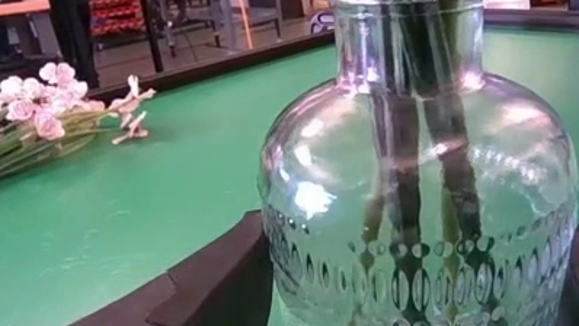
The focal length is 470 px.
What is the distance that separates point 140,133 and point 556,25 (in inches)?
21.47

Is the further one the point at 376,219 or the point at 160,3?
the point at 160,3

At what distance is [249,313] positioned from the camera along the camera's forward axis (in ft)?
0.27

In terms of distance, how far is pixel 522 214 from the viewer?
70 mm

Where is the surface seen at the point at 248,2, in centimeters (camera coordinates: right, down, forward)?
(-40.5, -162.3, 478.7)

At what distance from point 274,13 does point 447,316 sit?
4.89 m

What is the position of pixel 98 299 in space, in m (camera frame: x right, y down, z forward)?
(-0.082, 0.059, 0.217)

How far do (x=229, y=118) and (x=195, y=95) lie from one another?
0.10m

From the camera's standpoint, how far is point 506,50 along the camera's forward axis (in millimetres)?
510

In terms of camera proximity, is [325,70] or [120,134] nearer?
[120,134]

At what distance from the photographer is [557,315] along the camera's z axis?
0.08 m

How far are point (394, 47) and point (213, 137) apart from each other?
317 millimetres

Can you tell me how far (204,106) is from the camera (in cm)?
45.6

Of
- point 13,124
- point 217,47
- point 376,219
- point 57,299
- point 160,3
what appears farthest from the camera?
point 217,47

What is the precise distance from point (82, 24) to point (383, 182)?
3606 millimetres

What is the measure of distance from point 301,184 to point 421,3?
0.03 metres

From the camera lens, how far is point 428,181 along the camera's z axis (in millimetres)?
68

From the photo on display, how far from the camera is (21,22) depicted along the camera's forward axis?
2.74m

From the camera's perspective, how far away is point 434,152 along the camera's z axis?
69 millimetres

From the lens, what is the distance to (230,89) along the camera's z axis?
1.639 feet

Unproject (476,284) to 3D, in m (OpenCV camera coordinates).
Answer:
(0.029, 0.019, 0.072)

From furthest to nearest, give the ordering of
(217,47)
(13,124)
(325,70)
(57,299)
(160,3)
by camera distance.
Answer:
(217,47) → (160,3) → (325,70) → (13,124) → (57,299)

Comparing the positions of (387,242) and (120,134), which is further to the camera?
(120,134)
